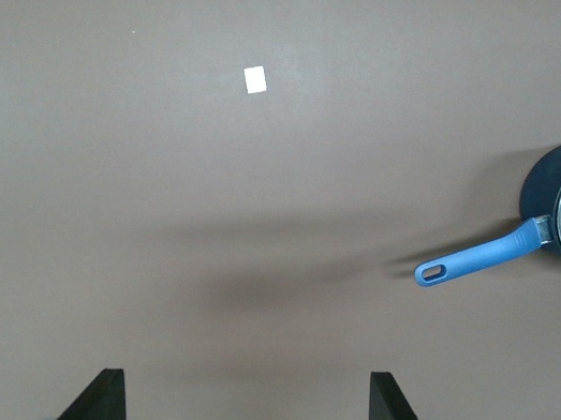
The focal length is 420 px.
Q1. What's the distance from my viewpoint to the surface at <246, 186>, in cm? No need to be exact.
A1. ~55 cm.

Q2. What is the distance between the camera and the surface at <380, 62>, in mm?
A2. ~527 mm.

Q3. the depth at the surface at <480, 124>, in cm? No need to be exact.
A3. ~54 cm.

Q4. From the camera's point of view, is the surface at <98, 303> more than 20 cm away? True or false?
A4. True.

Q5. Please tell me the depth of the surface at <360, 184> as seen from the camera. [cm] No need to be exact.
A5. ~55 cm.

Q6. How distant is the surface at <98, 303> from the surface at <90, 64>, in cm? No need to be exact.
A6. ~32 cm.

